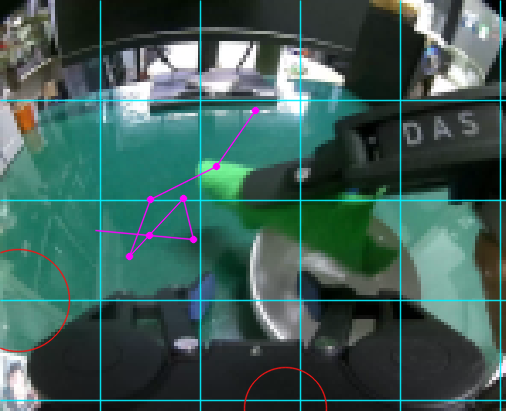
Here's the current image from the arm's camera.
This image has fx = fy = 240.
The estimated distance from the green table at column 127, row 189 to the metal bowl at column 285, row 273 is 172 millimeters.
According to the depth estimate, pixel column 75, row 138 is 257 millimeters from the camera.
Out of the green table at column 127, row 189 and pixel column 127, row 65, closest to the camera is the green table at column 127, row 189.
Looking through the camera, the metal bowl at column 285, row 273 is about 155 millimeters away.
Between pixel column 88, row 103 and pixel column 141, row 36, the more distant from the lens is pixel column 88, row 103.
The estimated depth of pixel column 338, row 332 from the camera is 65 millimeters.
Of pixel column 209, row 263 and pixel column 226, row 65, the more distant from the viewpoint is pixel column 226, row 65.
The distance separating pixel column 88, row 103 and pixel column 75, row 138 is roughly 150 millimeters.
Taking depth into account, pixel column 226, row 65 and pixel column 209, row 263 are 723 millimeters apart.
